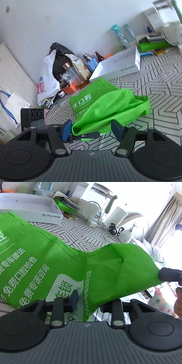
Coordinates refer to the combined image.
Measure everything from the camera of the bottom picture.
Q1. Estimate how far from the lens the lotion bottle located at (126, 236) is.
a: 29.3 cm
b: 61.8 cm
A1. b: 61.8 cm

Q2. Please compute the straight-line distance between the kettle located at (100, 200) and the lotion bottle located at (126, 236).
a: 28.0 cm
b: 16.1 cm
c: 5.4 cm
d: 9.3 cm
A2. a: 28.0 cm

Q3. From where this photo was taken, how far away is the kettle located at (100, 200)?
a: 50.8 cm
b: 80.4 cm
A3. a: 50.8 cm

